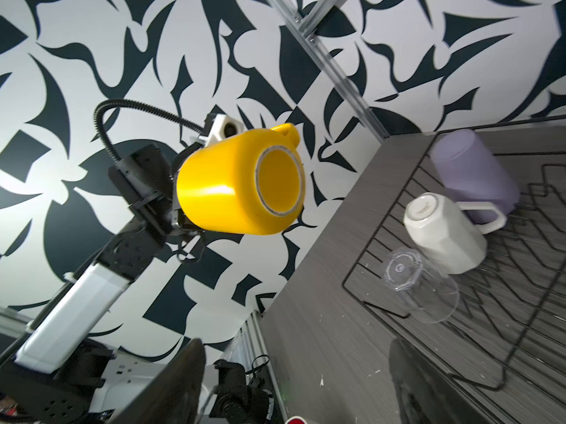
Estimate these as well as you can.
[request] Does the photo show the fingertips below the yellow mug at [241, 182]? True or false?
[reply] true
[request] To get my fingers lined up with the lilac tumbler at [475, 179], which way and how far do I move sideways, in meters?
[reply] 0.24 m right
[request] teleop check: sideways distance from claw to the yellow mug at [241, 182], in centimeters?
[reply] 5 cm left
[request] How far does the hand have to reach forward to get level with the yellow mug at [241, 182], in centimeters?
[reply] 10 cm
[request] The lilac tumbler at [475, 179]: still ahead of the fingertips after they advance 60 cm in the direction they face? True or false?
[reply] false
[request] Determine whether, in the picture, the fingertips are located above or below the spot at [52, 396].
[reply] above
